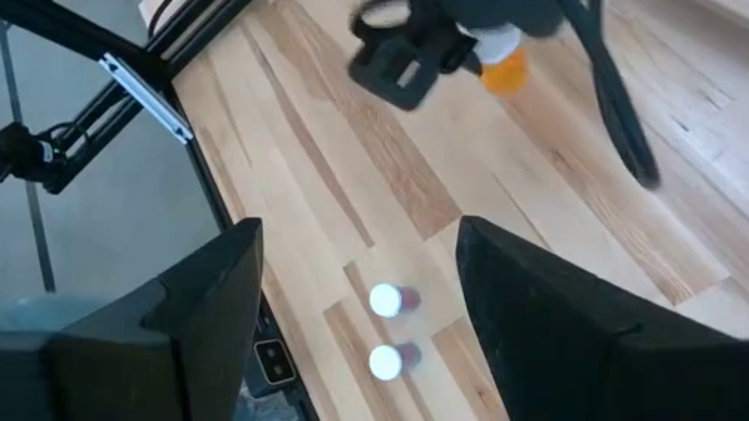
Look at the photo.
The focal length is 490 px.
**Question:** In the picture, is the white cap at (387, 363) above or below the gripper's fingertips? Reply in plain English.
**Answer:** In the picture, the white cap at (387, 363) is below the gripper's fingertips.

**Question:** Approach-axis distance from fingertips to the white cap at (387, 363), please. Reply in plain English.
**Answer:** Estimated 21.2 cm.

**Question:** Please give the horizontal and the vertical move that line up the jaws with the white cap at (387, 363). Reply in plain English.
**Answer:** 4.6 cm to the right and 24.0 cm down in the gripper's own frame.

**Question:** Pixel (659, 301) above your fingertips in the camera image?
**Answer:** No.

